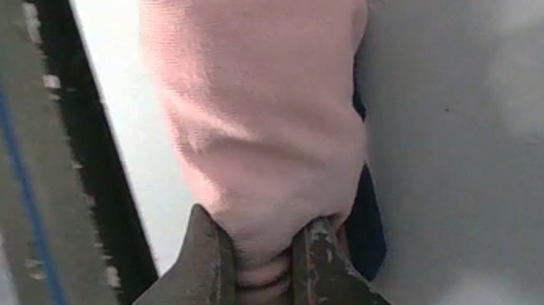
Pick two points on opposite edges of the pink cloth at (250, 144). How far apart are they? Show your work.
Physical size ≈ 3.3 cm
Opposite edges: (173, 144), (365, 144)
Size in the image = 365 - 173 = 192 px
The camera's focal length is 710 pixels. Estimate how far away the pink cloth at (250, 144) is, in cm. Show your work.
Distance = focal length × physical size / size in the image = 710 × 3.3 / 192 = 12.2 cm
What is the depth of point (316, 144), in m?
0.119
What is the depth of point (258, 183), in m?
0.118
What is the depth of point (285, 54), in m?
0.115
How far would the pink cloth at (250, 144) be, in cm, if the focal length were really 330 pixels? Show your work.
Distance = focal length × physical size / size in the image = 330 × 3.3 / 192 = 5.7 cm
